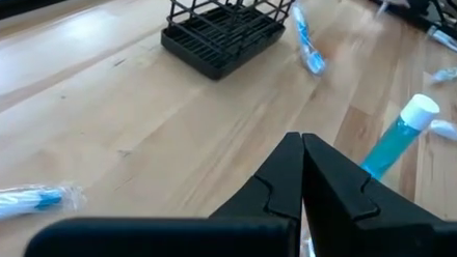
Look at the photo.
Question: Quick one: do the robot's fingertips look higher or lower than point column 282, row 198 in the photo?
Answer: In the photo, the robot's fingertips appear higher than point column 282, row 198.

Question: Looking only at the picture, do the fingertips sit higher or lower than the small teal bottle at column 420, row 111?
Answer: In the picture, the fingertips appear lower than the small teal bottle at column 420, row 111.

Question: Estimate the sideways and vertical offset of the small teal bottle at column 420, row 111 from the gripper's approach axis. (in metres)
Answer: Go 0.104 m right and 0.043 m down.

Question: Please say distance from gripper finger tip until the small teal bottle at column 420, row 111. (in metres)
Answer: 0.180 m in a straight line.

